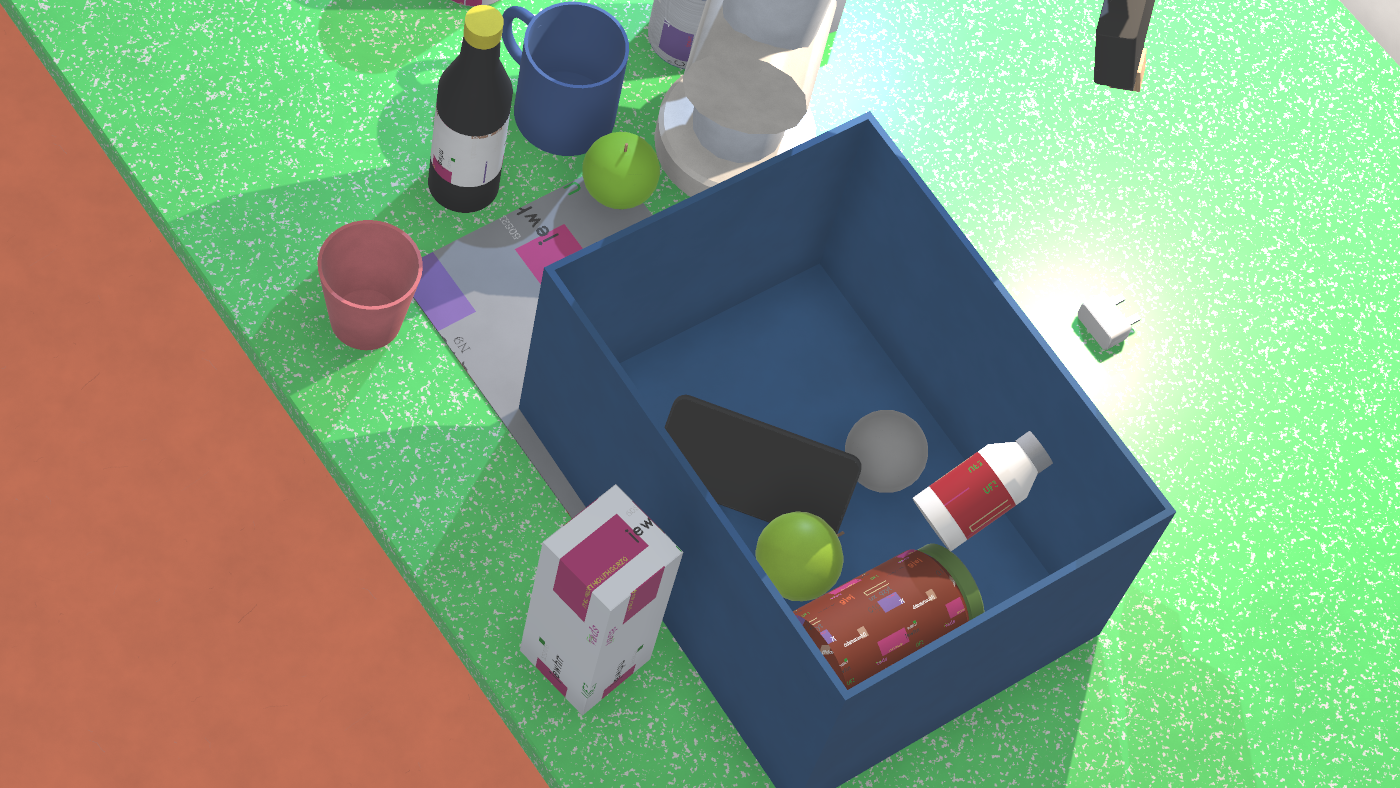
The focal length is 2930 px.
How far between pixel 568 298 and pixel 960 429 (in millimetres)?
389

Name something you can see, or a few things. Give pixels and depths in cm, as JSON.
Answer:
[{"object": "jar", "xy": [891, 611], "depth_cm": 215.1}, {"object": "ball", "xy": [888, 450], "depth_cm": 232.0}]

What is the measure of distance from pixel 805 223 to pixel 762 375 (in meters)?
0.131

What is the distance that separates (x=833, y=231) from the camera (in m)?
2.421

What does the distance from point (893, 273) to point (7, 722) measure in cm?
124.4

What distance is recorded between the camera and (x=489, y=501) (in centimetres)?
232.4

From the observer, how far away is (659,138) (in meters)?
2.484

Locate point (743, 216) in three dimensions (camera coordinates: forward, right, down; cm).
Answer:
(229.7, 3.4, -13.9)

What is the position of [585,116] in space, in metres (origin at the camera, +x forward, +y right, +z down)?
(2.443, -0.095, -0.231)

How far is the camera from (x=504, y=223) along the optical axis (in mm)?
2449

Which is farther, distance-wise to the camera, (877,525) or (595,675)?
(877,525)

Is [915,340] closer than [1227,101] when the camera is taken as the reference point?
Yes

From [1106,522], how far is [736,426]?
0.301 metres

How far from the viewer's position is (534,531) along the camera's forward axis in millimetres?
2317

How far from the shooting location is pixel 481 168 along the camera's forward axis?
2395 mm

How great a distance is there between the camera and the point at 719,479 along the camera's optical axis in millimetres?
2333

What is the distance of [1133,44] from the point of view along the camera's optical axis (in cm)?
217.3

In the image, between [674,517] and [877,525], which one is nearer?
[674,517]
